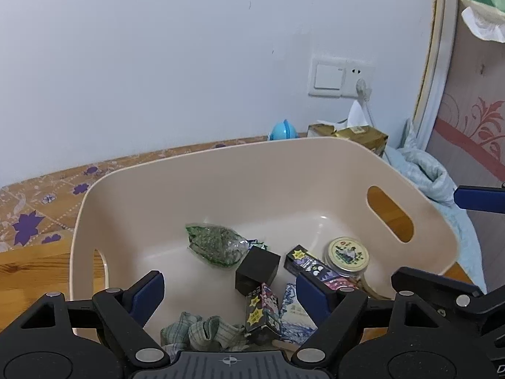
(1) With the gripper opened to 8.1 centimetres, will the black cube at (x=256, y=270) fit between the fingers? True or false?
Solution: true
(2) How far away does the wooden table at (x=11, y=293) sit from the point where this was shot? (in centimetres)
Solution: That's 25.3 centimetres.
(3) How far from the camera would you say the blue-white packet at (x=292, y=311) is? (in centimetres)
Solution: The camera is 23.3 centimetres from the blue-white packet at (x=292, y=311).
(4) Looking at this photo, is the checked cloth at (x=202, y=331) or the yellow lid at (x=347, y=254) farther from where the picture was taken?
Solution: I think the yellow lid.
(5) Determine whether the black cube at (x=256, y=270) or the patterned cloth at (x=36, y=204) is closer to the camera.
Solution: Closer: the black cube
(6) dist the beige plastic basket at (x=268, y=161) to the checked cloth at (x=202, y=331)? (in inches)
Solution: approx 7.2 inches
